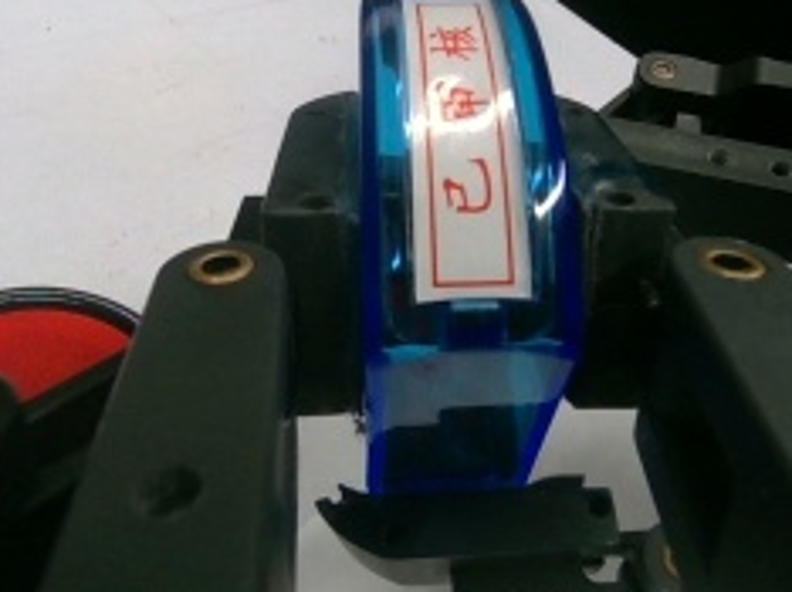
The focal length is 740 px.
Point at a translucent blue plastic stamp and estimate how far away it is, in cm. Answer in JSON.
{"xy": [465, 208], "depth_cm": 8.7}
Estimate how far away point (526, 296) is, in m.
0.084
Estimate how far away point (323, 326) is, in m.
0.087
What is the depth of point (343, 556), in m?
0.170
